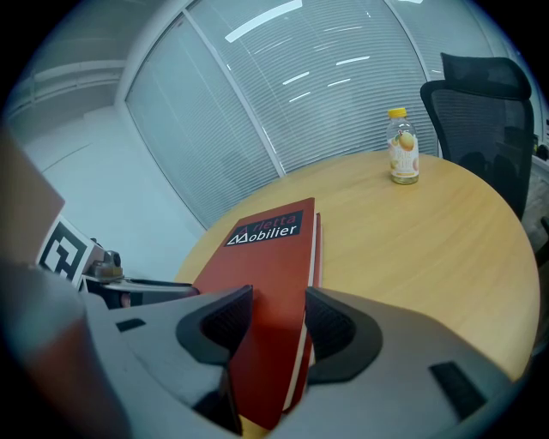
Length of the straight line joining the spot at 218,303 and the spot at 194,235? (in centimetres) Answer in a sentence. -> That's roughly 152.0 centimeters.
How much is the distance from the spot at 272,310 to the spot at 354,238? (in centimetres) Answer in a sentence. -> They're about 16.7 centimeters apart.
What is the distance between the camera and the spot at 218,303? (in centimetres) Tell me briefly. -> About 7.1 centimeters from the camera.
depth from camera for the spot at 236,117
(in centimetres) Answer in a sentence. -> That's 64.9 centimeters.
